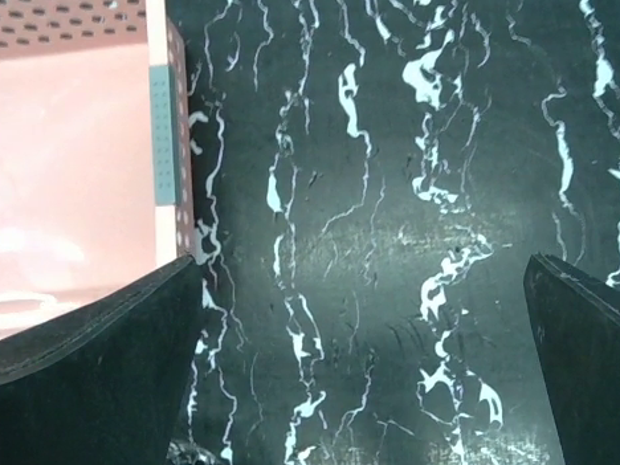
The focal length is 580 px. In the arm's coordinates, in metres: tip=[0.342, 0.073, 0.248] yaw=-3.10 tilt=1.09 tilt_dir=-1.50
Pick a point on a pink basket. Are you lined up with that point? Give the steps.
Pink basket: pixel (3, 202)
Where the gripper would land if lowered vertically: (372, 293)
Error right in the picture: about -0.250 m
Error up in the picture: about 0.062 m
Picture right, in the arm's axes = (cos(yaw), sin(yaw)) = (cos(-3.10), sin(-3.10)) = (-0.999, -0.042)
Picture up, in the arm's axes = (-sin(yaw), cos(yaw)) = (0.042, -0.999)
Move = error right * picture right + error up * picture up = -0.250 * (-0.999, -0.042) + 0.062 * (0.042, -0.999) = (0.252, -0.051) m
Goal = tip + move = (0.342, 0.073) + (0.252, -0.051) = (0.594, 0.022) m
Distance to move = sqrt(0.252^2 + (-0.051)^2) = 0.257 m
Lined up (within 0.02 m)? 0.257 >= 0.02, so no
